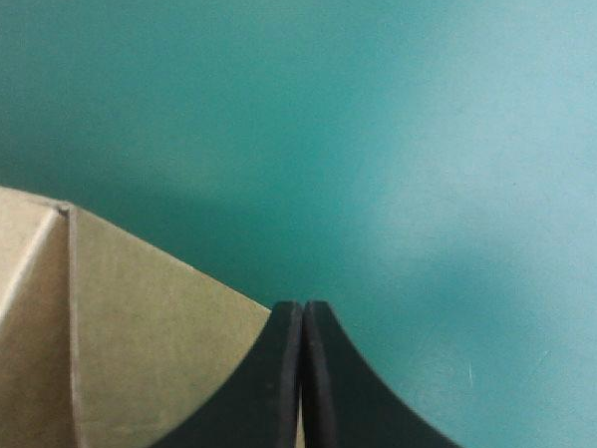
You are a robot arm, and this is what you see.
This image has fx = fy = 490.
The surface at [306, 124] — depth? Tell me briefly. Depth: 27.9 centimetres.
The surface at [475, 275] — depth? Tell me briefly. Depth: 24.7 centimetres.
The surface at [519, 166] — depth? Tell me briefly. Depth: 24.1 centimetres.
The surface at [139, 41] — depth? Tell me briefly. Depth: 31.7 centimetres.
